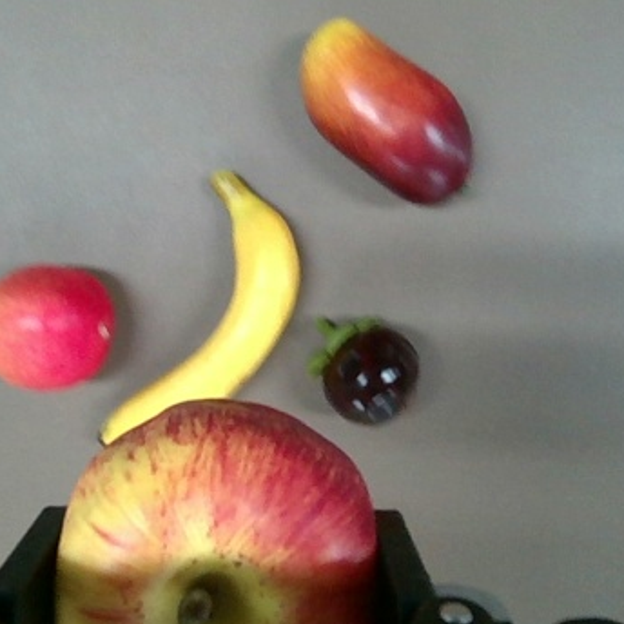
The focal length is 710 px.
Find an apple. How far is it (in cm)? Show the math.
Pixel: (216, 550)
Edges: (58, 561), (372, 561)
Apparent size = 372 − 58 = 314 px
Physical size ≈ 6.0 cm
Distance from the camera = focal length × physical size ÷ apparent size = 710 × 6.0 ÷ 314 = 13.6 cm
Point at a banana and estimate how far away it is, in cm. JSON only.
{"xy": [265, 292], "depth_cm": 41.8}
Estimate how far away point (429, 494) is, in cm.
46.7
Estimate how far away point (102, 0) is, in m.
0.435
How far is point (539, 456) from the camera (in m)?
0.460
